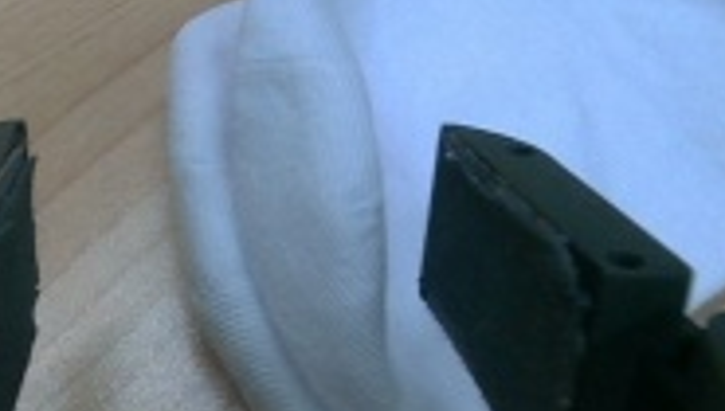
Q: Hey, which is nearer the camera, the spot at (656, 68) or the spot at (237, 264)? Format: JSON
A: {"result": "spot at (237, 264)"}
Q: Depth reading at the spot at (491, 240), in cm? Format: JSON
A: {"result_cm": 9.6}
Q: How far from the camera would you say the spot at (241, 311) is, in cm? Format: JSON
A: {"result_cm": 12.7}
Q: Under 30 centimetres from the camera, the spot at (723, 107)? Format: JSON
A: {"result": true}
Q: Estimate how far from the lens the spot at (115, 178) is. In cm, please. Format: JSON
A: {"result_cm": 14.3}
Q: Depth to the spot at (158, 189), please. In cm, please. Format: JSON
A: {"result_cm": 14.3}
Q: Estimate, in the real 3D scene, the distance from the spot at (723, 107) to the spot at (491, 240). In cm, please. Format: JSON
A: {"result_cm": 8.7}
Q: how far the spot at (115, 178) from the spot at (237, 264)
In cm, please. Format: JSON
A: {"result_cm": 3.0}
